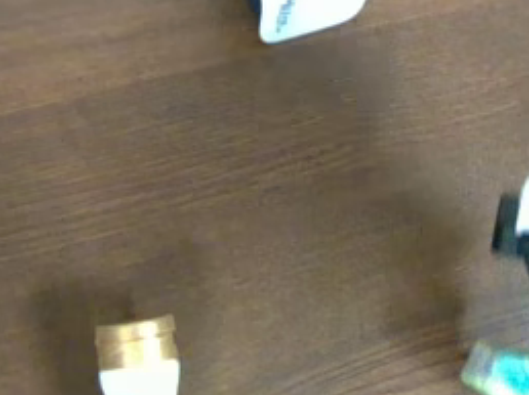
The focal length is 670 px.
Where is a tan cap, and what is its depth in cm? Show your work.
Pixel: (138, 344)
Edges: (96, 349), (173, 337)
Apparent span = sqrt((173 - 96)^2 + (349 - 337)^2) = 78 px
Actual span ≈ 4.5 cm
Distance = focal length * actual span / apparent span = 670 * 4.5 / 78 = 38.7 cm
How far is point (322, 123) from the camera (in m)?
0.507
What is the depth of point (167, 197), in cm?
47.2
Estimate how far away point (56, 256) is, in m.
0.449
